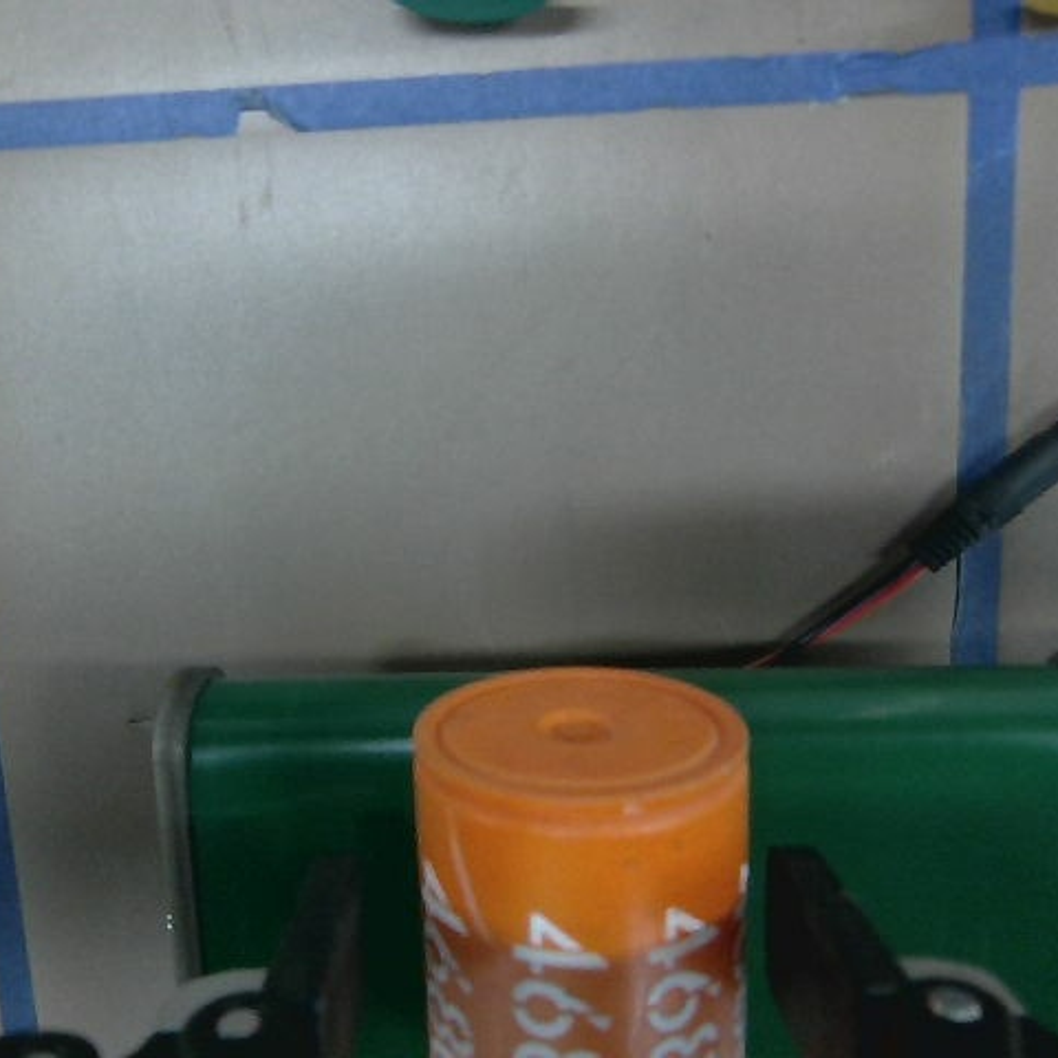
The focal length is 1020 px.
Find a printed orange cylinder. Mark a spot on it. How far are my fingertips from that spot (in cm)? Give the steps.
Where the fingertips would meet: pixel (559, 899), depth ≈ 16.0 cm
Printed orange cylinder: pixel (578, 792), depth ≈ 12.6 cm
Forward = object depth - fingertip depth = 12.6 - 16.0 = -3.4 cm
Right of the fingertips ≈ 0.0 cm
Down from the fingertips ≈ -2.5 cm
Straight-line distance = √(forward² + right² + down²) = √((-3.4)² + 0.0² + (-2.5)²) = 4.2 cm
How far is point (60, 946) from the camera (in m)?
0.267
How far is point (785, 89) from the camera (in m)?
0.215
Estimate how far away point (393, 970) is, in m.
0.178
